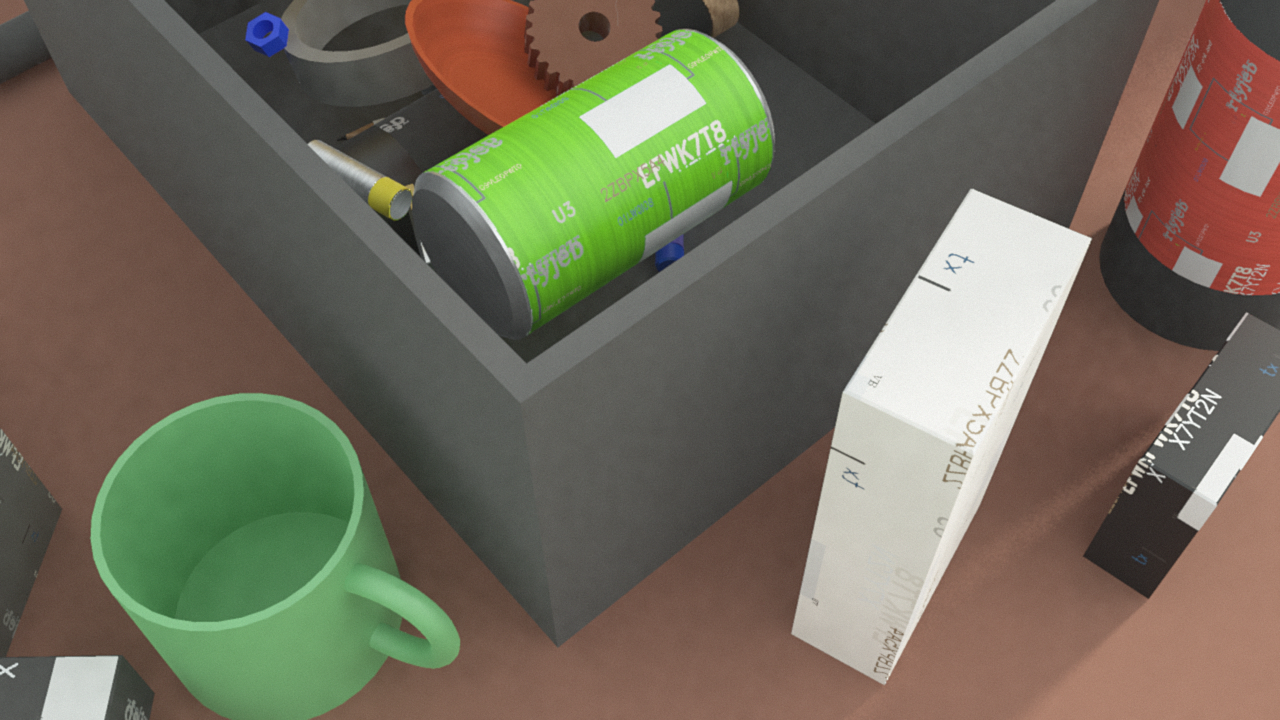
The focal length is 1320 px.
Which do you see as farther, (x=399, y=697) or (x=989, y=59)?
(x=399, y=697)

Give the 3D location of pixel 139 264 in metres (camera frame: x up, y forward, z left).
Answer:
(0.044, 0.609, 0.232)

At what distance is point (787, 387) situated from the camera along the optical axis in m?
0.488

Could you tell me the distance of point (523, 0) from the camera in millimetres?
707

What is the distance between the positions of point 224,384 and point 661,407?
23.7cm

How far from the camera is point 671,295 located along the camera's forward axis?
1.249 feet

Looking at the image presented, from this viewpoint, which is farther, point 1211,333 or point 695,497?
point 1211,333

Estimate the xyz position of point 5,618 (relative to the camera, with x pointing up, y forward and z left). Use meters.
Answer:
(-0.097, 0.496, 0.239)

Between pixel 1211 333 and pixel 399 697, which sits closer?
pixel 399 697

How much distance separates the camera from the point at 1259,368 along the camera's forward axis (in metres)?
0.478

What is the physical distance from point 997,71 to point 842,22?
20.7cm

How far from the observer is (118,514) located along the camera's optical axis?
0.450 m

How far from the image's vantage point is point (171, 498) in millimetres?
482

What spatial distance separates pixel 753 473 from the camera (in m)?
0.523

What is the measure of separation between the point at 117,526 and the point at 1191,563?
0.402 metres

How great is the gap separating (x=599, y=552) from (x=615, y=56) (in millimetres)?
222

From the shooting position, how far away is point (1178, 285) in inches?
21.79
